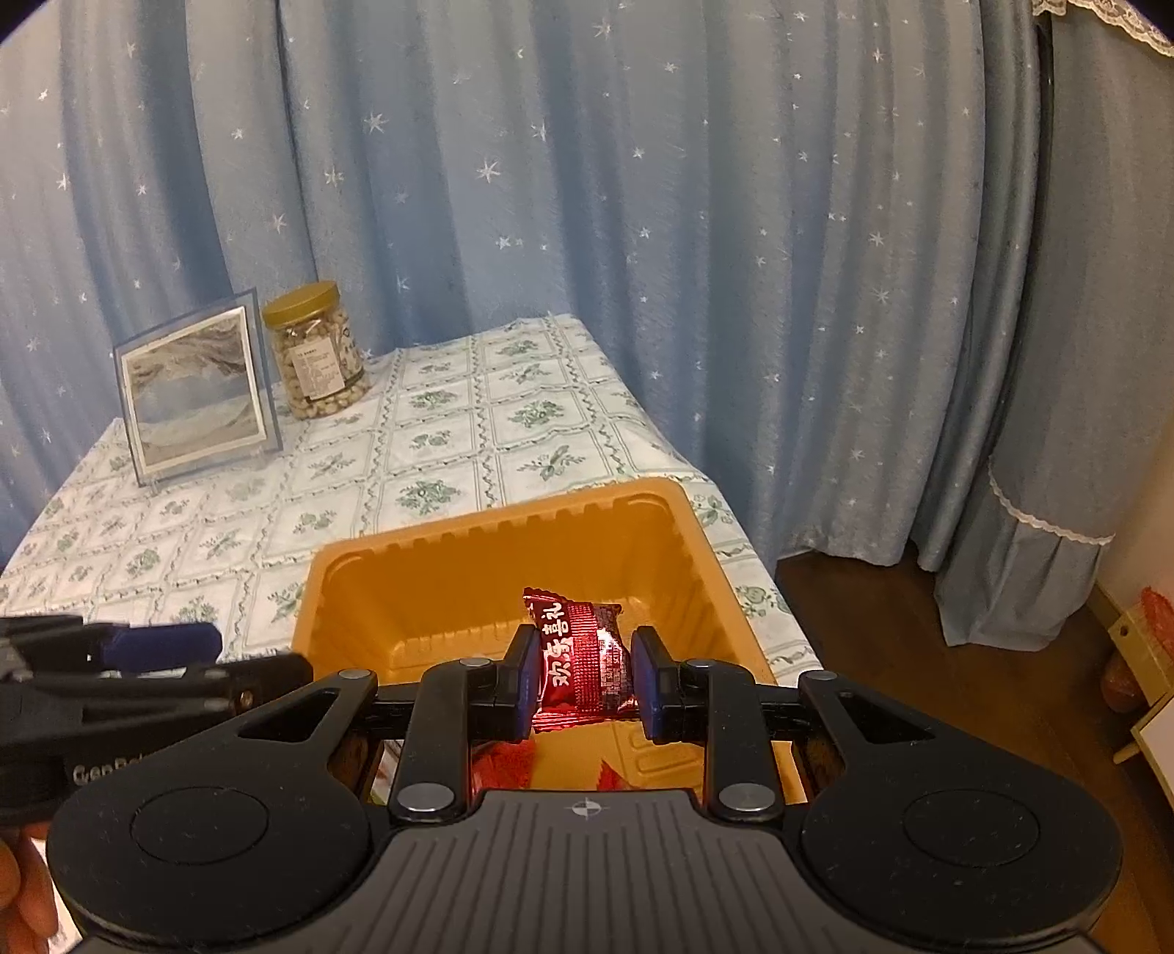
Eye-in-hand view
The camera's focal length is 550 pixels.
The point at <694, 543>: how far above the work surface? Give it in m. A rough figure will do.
0.06 meters

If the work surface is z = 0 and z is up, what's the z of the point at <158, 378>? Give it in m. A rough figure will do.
0.12 meters

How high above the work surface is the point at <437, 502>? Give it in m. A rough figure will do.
0.00 meters

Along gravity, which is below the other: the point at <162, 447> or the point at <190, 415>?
the point at <162, 447>

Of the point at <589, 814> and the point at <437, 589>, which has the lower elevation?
the point at <437, 589>

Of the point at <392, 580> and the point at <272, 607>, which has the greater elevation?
the point at <392, 580>

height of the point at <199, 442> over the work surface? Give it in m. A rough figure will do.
0.04 meters

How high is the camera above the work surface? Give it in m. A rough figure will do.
0.25 meters

